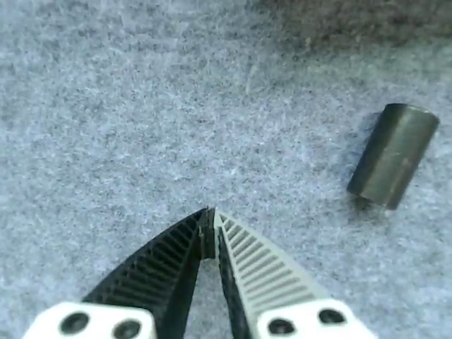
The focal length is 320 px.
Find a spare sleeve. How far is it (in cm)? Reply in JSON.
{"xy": [392, 155], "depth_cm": 10.2}
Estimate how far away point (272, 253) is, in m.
0.097
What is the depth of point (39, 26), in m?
0.114
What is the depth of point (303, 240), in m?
0.118
